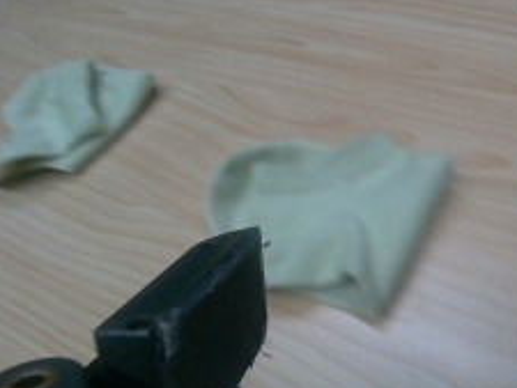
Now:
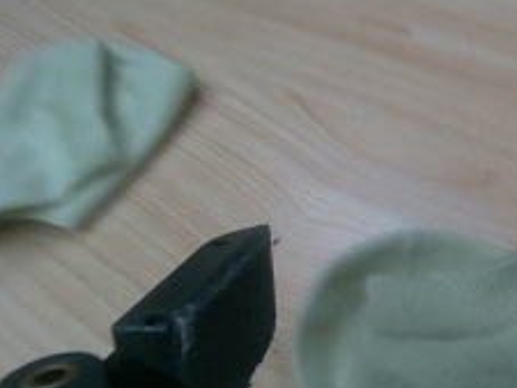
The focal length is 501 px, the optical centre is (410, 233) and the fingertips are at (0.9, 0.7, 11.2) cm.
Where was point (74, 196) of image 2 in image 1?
[71, 151]
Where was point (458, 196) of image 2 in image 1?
[322, 130]
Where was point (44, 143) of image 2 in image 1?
[50, 123]
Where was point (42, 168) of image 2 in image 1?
[49, 137]
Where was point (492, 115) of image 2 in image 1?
[351, 86]
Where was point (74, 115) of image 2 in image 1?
[70, 104]
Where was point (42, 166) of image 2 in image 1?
[49, 136]
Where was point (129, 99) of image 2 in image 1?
[108, 95]
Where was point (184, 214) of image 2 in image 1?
[146, 159]
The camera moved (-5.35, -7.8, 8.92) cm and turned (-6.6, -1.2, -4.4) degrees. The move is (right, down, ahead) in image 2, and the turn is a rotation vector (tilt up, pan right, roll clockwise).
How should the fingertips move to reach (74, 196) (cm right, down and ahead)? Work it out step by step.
In image 1: (71, 151)
Lens distortion: small
With the camera's turn undone = (71, 151) rotated by (6.6, 1.2, 4.4) degrees = (86, 66)
Parallax in y = 66 − 196 = -130 px
Pixels from centre = 66 − 233 = -167 px
Depth = (focal length × move down − pixels from centre × move ahead) / parallax = (501 × (-7.8) − (-167) × 8.92) / (-130) = (-3907.8 − (-1489.64)) / (-130) = -2418.16 / (-130) = 18.6 cm
Right of the camera = (x − centre x) × depth / focal length = (74 − 410) × 18.6 / 501 = -12.5 cm
Down from the camera = (y − centre y) × depth / focal length = (196 − 233) × 18.6 / 501 = -1.4 cm
Offset = (right, down, depth) − fingertips = (-12.5, -1.4, 18.6) − (0.9, 0.7, 11.2) = (-13.4, -2.1, 7.4) cm
If I closed now, would that point be between the fingertips? no
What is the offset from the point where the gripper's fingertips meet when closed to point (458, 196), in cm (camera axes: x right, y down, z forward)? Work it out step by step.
In image 1: (322, 130)
Lens distortion: small
With the camera's turn undone = (322, 130) rotated by (6.6, 1.2, 4.4) degrees = (341, 62)
Parallax in y = 62 − 196 = -134 px
Pixels from centre = 62 − 233 = -171 px
Depth = (focal length × move down − pixels from centre × move ahead) / parallax = (501 × (-7.8) − (-171) × 8.92) / (-134) = (-3907.8 − (-1525.32)) / (-134) = -2382.48 / (-134) = 17.8 cm
Right of the camera = (x − centre x) × depth / focal length = (458 − 410) × 17.8 / 501 = 1.7 cm
Down from the camera = (y − centre y) × depth / focal length = (196 − 233) × 17.8 / 501 = -1.3 cm
Offset = (right, down, depth) − fingertips = (1.7, -1.3, 17.8) − (0.9, 0.7, 11.2) = (0.8, -2.0, 6.6) cm
If I closed now, would that point be between the fingertips? no
